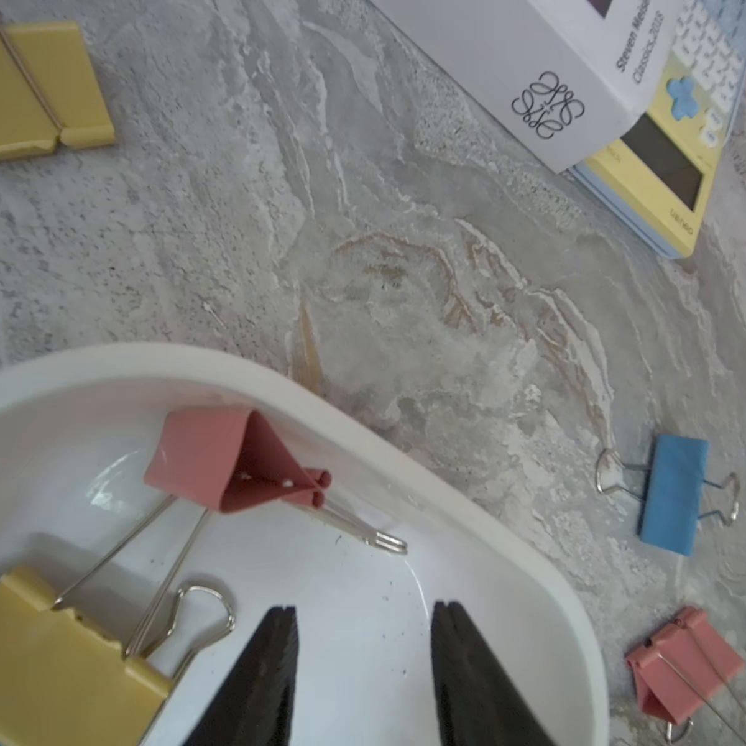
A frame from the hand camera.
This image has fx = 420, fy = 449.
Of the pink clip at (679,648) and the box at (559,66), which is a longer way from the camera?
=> the pink clip
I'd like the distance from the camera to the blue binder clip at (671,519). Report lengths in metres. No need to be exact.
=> 0.19 m
